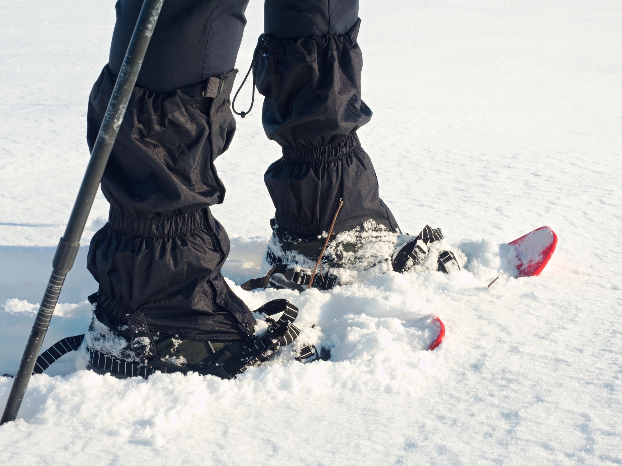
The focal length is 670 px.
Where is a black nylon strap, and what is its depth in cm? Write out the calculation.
Pixel: (56, 352)
Opposite edges: (32, 371), (83, 335)
Apparent size = √((83 − 32)² + (371 − 335)²) = 62 px
Real size ≈ 9.5 cm
Distance = focal length × real size ÷ apparent size = 670 × 9.5 ÷ 62 = 102.7 cm
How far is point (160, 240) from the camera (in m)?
0.97
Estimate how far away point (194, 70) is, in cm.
92.6
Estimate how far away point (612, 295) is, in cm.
119.9
